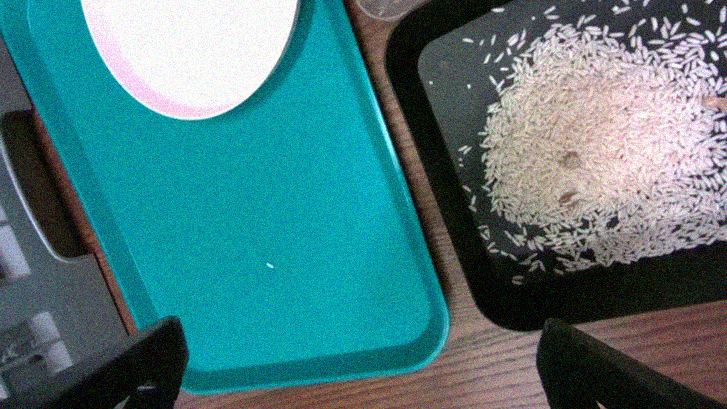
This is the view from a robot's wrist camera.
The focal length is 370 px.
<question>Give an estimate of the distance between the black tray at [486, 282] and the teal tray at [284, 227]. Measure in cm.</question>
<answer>15 cm</answer>
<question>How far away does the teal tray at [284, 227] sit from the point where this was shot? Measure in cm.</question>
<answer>29 cm</answer>
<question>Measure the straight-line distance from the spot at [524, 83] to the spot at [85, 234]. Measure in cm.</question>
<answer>43 cm</answer>
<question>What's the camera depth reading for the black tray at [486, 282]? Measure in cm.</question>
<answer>24 cm</answer>
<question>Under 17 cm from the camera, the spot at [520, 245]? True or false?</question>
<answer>false</answer>
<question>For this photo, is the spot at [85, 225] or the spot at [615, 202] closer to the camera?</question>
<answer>the spot at [615, 202]</answer>
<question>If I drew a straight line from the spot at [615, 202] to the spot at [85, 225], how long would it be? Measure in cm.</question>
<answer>46 cm</answer>
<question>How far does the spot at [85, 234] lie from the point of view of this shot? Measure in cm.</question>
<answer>38 cm</answer>
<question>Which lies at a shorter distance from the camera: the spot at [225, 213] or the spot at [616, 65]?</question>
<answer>the spot at [616, 65]</answer>
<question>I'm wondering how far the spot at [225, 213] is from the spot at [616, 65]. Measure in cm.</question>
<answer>29 cm</answer>
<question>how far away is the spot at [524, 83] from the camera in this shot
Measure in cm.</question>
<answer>21 cm</answer>
